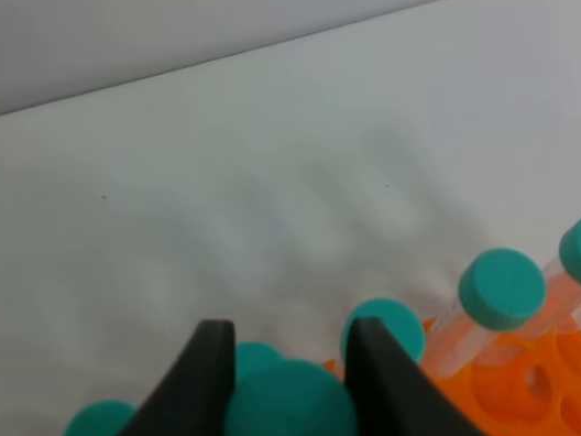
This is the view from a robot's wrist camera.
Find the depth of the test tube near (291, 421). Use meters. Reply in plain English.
Relative to the camera, the test tube near (291, 421) sits at a depth of 0.103 meters.
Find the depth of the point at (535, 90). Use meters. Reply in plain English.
Relative to the camera, the point at (535, 90) sits at a depth of 0.410 meters.
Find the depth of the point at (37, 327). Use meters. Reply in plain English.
Relative to the camera, the point at (37, 327) sits at a depth of 0.294 meters.
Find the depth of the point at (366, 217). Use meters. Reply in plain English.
Relative to the camera, the point at (366, 217) sits at a depth of 0.350 meters.
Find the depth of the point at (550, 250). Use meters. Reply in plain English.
Relative to the camera, the point at (550, 250) sits at a depth of 0.353 meters.
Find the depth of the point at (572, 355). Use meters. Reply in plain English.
Relative to the camera, the point at (572, 355) sits at a depth of 0.271 meters.
